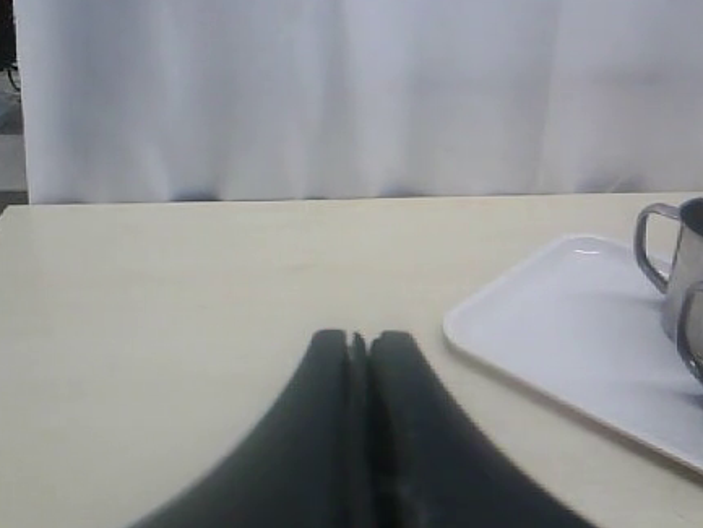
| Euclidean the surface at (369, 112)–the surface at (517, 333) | 25 cm |
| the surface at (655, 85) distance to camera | 68 cm |
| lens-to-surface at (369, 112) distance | 68 cm |
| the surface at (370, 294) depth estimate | 58 cm |
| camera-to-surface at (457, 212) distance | 70 cm |
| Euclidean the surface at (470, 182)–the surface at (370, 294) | 19 cm |
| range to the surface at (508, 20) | 64 cm |
